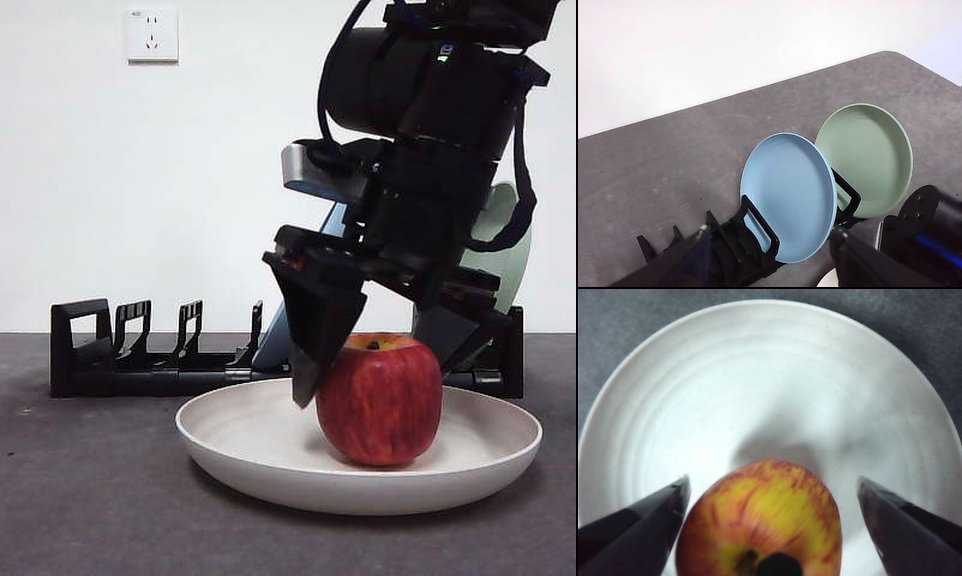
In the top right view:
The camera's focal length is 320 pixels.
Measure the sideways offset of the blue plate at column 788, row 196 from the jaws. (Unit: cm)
Approximately 2.8 cm right.

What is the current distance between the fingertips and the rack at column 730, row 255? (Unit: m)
It measures 0.413 m.

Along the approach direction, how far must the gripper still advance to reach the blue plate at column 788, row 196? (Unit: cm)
It's 36.9 cm.

